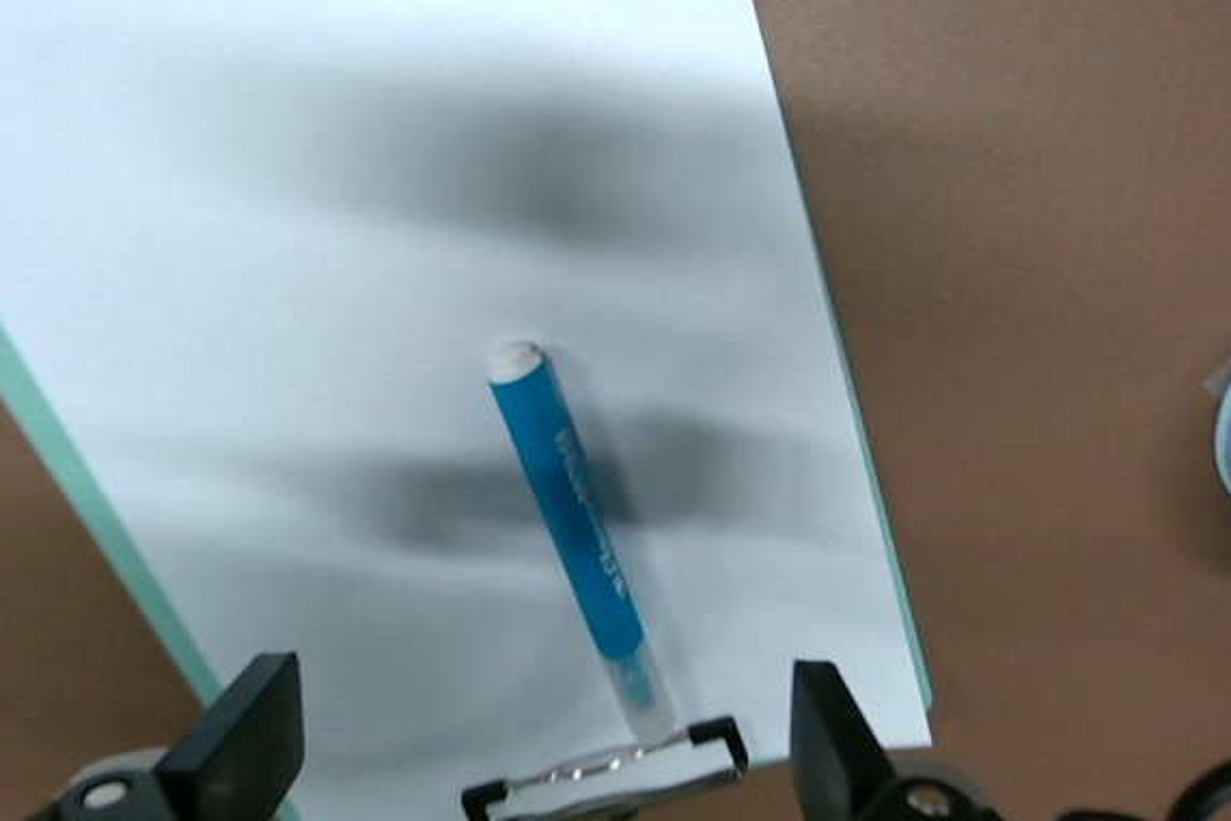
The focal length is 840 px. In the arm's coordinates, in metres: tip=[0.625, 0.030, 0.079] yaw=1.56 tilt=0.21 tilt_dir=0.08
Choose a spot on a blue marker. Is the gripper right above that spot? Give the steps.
Blue marker: at (578, 533)
Spot straight below the gripper: (561, 514)
Gap right in the picture ~ 0.004 m
Gap up in the picture ~ -0.006 m
Picture right, in the arm's axes = (cos(yaw), sin(yaw)) = (cos(1.56), sin(1.56)) = (0.011, 1.000)
Picture up, in the arm's axes = (-sin(yaw), cos(yaw)) = (-1.000, 0.011)
Move = gap right * picture right + gap up * picture up = 0.004 * (0.011, 1.000) + (-0.006) * (-1.000, 0.011) = (0.006, 0.004) m
Target = tip + move = (0.625, 0.030) + (0.006, 0.004) = (0.631, 0.034) m
Length of the move = sqrt(0.006**2 + 0.004**2) = 0.007 m
Lined up (within 0.02 m)? 0.007 < 0.02, so yes
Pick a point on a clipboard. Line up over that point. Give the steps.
Clipboard: at (346, 179)
Spot straight below the gripper: (561, 514)
Gap right in the picture ~ -0.052 m
Gap up in the picture ~ 0.089 m
Picture right, in the arm's axes = (cos(yaw), sin(yaw)) = (cos(1.56), sin(1.56)) = (0.011, 1.000)
Picture up, in the arm's axes = (-sin(yaw), cos(yaw)) = (-1.000, 0.011)
Move = gap right * picture right + gap up * picture up = -0.052 * (0.011, 1.000) + 0.089 * (-1.000, 0.011) = (-0.090, -0.051) m
Target = tip + move = (0.625, 0.030) + (-0.090, -0.051) = (0.535, -0.021) m
Length of the move = sqrt((-0.090)**2 + (-0.051)**2) = 0.103 m
Lined up already (within 0.02 m)? 0.103 >= 0.02, so no
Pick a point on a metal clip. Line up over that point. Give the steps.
Metal clip: at (604, 785)
Spot straight below the gripper: (561, 514)
Gap right in the picture ~ 0.010 m
Gap up in the picture ~ -0.108 m
Picture right, in the arm's axes = (cos(yaw), sin(yaw)) = (cos(1.56), sin(1.56)) = (0.011, 1.000)
Picture up, in the arm's axes = (-sin(yaw), cos(yaw)) = (-1.000, 0.011)
Move = gap right * picture right + gap up * picture up = 0.010 * (0.011, 1.000) + (-0.108) * (-1.000, 0.011) = (0.108, 0.009) m
Target = tip + move = (0.625, 0.030) + (0.108, 0.009) = (0.733, 0.039) m
Length of the move = sqrt(0.108**2 + 0.009**2) = 0.108 m
Lined up already (within 0.02 m)? 0.108 >= 0.02, so no
